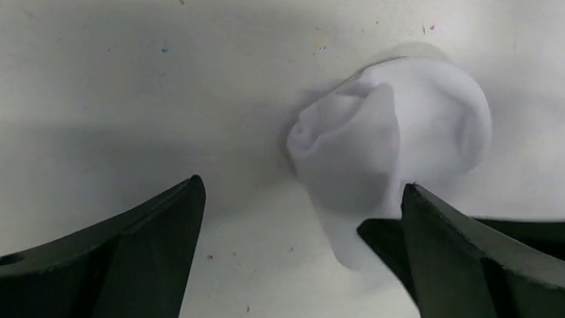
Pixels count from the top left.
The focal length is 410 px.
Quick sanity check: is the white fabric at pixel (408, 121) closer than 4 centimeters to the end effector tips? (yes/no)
No
